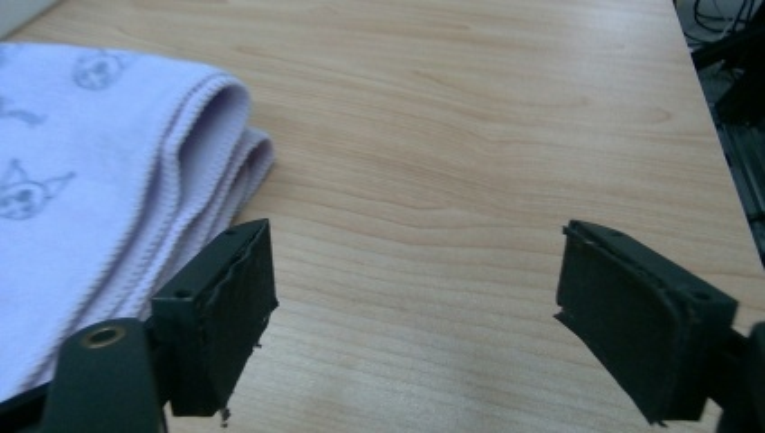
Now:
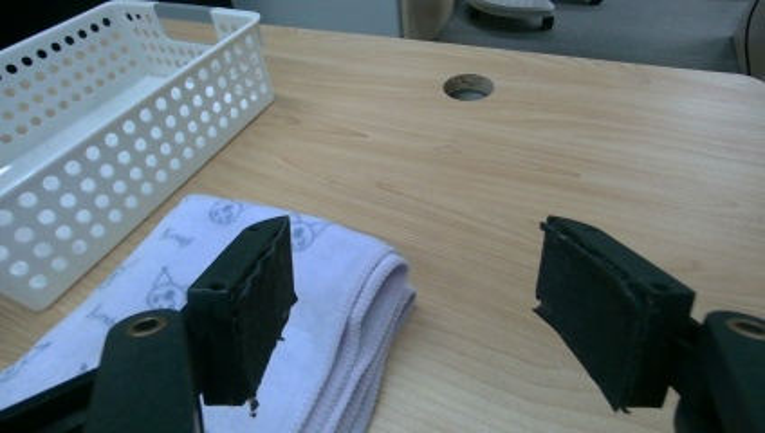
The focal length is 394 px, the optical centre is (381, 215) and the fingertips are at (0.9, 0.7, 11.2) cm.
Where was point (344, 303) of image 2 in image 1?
[153, 133]
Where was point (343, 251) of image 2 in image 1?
[158, 79]
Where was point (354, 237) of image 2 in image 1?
[176, 64]
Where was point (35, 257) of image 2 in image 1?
out of view
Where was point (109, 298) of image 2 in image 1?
out of view
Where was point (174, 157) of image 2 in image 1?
out of view
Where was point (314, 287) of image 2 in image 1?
[116, 126]
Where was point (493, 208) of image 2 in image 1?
[373, 62]
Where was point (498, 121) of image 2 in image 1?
out of view
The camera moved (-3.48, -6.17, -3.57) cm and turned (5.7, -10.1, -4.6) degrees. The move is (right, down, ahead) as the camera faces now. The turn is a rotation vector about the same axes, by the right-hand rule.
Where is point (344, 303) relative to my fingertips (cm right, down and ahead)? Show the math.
In image 1: (153, 133)
Lens distortion: small
With the camera's turn undone = (153, 133) rotated by (-5.7, 10.1, 4.6) degrees = (246, 164)
Disparity in y = 164 − 303 = -139 px
Pixels from centre = 164 − 215 = -51 px
Depth = (focal length × move down − pixels from centre × move ahead) / disparity = (394 × (-6.17) − (-51) × (-3.57)) / (-139) = (-2430.98 − 182.07) / (-139) = -2613.05 / (-139) = 18.8 cm
Right of the camera = (x − centre x) × depth / focal length = (344 − 381) × 18.8 / 394 = -1.8 cm
Down from the camera = (y − centre y) × depth / focal length = (303 − 215) × 18.8 / 394 = 4.2 cm
From the fingertips = (right, down, depth) − fingertips = (-1.8, 4.2, 18.8) − (0.9, 0.7, 11.2) = (-2.7, 3.5, 7.6) cm
Would the fingertips close on that exact spot? no
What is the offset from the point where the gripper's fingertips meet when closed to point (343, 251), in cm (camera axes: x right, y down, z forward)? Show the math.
In image 1: (158, 79)
Lens distortion: small
With the camera's turn undone = (158, 79) rotated by (-5.7, 10.1, 4.6) degrees = (256, 117)
Disparity in y = 117 − 251 = -134 px
Pixels from centre = 117 − 215 = -98 px
Depth = (focal length × move down − pixels from centre × move ahead) / disparity = (394 × (-6.17) − (-98) × (-3.57)) / (-134) = (-2430.98 − 349.86) / (-134) = -2780.84 / (-134) = 20.8 cm
Right of the camera = (x − centre x) × depth / focal length = (343 − 381) × 20.8 / 394 = -2.0 cm
Down from the camera = (y − centre y) × depth / focal length = (251 − 215) × 20.8 / 394 = 1.9 cm
From the fingertips = (right, down, depth) − fingertips = (-2.0, 1.9, 20.8) − (0.9, 0.7, 11.2) = (-2.9, 1.2, 9.6) cm
Would the fingertips close on that exact spot? no
